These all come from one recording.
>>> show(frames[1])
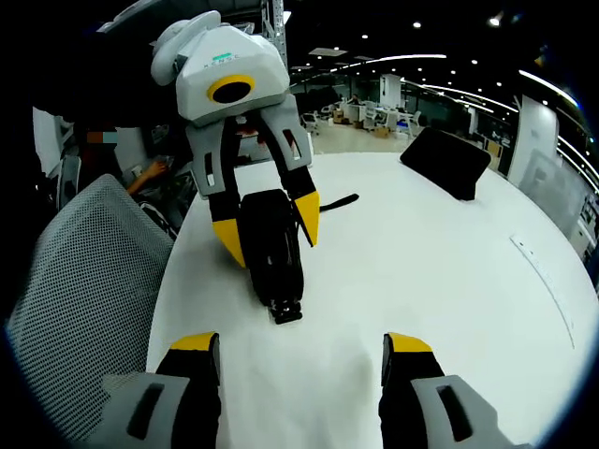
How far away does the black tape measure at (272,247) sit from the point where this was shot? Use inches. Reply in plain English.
5.9 inches from the camera.
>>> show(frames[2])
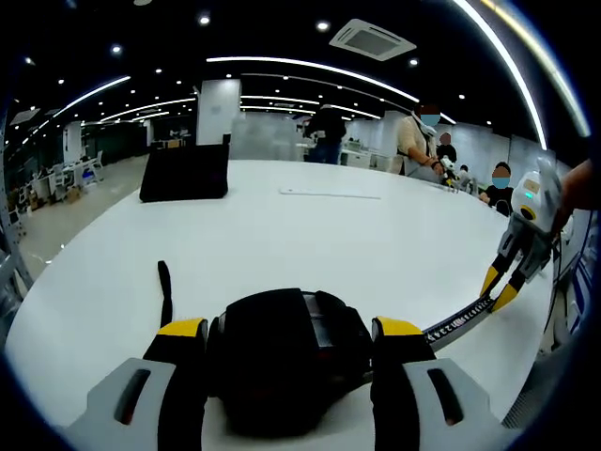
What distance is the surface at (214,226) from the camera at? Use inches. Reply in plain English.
About 12.6 inches.
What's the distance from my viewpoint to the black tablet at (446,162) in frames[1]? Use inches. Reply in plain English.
14.0 inches.
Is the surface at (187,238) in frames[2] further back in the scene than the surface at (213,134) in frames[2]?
No.
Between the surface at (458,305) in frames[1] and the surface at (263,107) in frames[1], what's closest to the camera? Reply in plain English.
Looks like the surface at (263,107) in frames[1].
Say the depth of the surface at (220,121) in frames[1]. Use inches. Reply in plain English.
5.1 inches, roughly.
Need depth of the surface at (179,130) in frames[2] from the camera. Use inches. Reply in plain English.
I'd say 168.2 inches.
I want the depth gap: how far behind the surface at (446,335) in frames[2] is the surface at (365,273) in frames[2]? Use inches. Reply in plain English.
4.4 inches, approximately.
